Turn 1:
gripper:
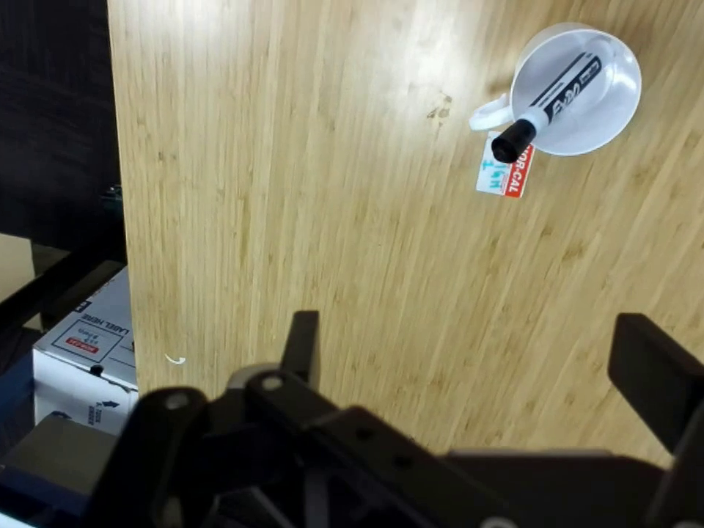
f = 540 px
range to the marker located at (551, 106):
12.4 in
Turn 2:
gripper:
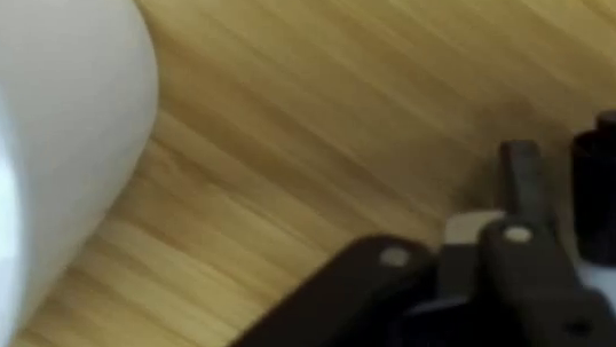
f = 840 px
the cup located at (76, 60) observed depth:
5.0 in
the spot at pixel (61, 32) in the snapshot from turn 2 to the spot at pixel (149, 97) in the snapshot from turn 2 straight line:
1.6 in
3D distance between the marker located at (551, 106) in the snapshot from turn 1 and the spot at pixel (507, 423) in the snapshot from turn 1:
14.2 in
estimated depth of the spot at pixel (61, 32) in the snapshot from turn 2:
4.9 in
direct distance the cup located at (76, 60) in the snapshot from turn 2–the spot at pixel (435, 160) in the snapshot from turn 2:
3.0 in
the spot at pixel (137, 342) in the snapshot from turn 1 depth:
25.4 in
